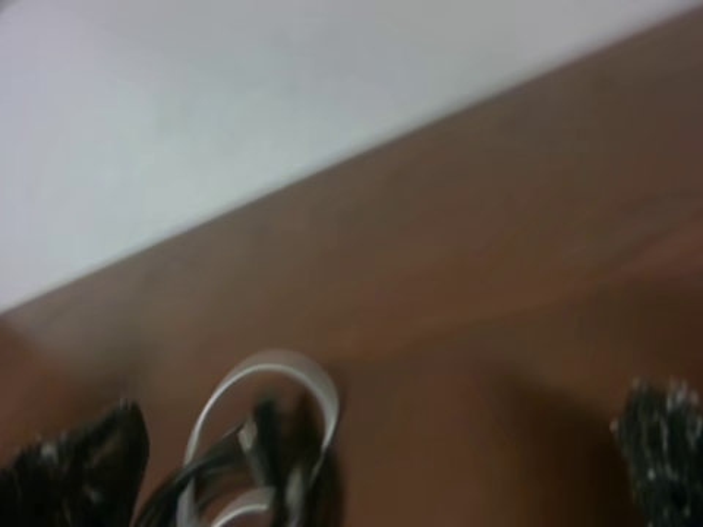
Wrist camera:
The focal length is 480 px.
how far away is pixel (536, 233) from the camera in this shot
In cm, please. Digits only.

32.6

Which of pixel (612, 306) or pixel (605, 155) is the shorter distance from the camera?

pixel (612, 306)

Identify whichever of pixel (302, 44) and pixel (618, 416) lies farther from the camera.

pixel (302, 44)

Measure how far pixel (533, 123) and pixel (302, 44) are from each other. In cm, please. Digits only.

29.2

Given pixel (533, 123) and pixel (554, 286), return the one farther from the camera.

pixel (533, 123)

